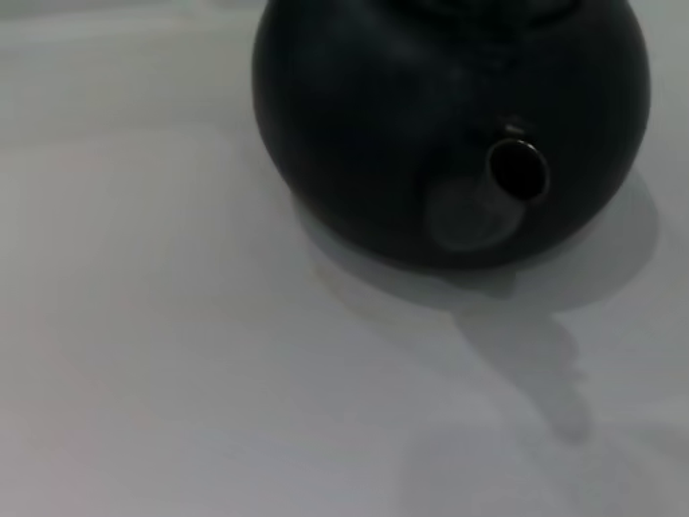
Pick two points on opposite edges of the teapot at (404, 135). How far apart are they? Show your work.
Actual span: about 12.2 cm
Edges: (261, 135), (642, 135)
Span in pixels = 642 - 261 = 381 px
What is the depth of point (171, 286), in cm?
26.5
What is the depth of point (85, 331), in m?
0.249
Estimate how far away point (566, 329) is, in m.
0.272
